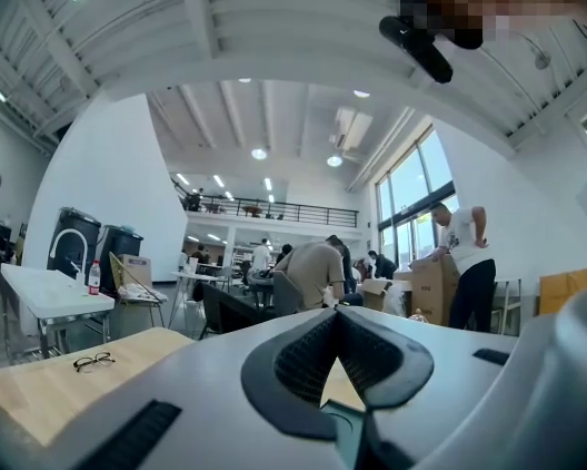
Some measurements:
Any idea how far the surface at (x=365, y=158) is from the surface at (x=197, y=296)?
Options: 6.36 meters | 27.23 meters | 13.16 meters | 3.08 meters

6.36 meters

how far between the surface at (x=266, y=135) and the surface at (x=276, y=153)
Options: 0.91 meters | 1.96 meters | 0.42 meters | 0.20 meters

0.91 meters

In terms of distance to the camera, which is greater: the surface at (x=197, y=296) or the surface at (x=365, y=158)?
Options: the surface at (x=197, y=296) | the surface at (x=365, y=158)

the surface at (x=365, y=158)

